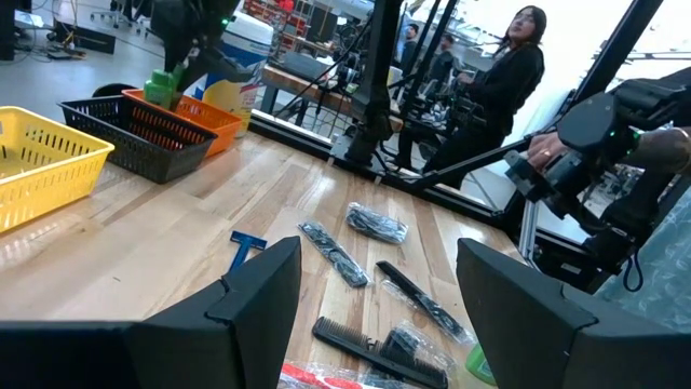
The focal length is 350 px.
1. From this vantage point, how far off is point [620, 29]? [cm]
61.8 cm
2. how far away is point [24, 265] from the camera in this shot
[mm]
269 mm
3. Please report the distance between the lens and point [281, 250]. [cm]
9.4 cm
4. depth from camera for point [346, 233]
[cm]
50.2 cm
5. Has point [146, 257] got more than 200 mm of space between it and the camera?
yes
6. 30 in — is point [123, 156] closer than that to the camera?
yes
